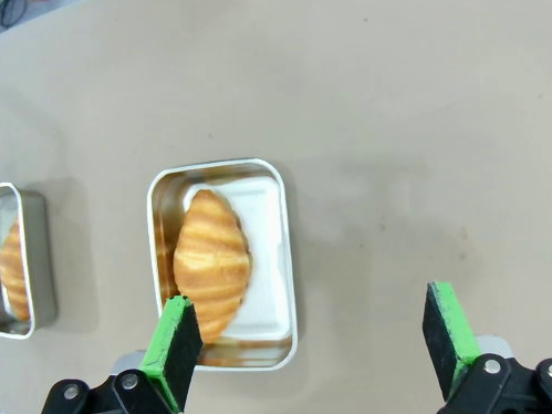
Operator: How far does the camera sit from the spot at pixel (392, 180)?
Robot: 0.365 meters
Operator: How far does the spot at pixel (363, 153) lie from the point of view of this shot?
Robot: 0.370 meters
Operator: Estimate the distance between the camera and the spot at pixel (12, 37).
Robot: 0.468 meters
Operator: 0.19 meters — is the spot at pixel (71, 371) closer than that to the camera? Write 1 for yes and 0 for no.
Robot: 0
